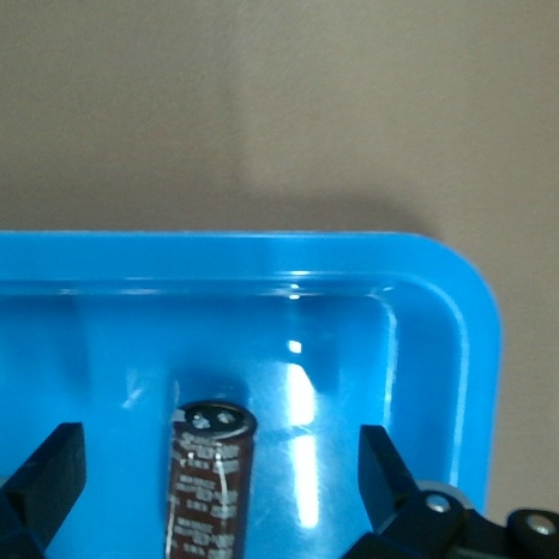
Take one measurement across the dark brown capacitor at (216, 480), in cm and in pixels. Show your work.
True span ≈ 2.7 cm
Edge pixels: (170, 478), (250, 482)
Span in pixels = √((250 - 170)² + (482 - 478)²) = 80 px
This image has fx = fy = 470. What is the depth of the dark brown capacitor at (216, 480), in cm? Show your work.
Distance = focal length × true span / span in pixels = 470 × 2.7 / 80 = 15.9 cm
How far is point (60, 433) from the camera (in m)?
0.140
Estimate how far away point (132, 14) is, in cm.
15.4
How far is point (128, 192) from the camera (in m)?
0.163
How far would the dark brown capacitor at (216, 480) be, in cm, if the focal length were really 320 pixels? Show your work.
Distance = focal length × true span / span in pixels = 320 × 2.7 / 80 = 10.8 cm
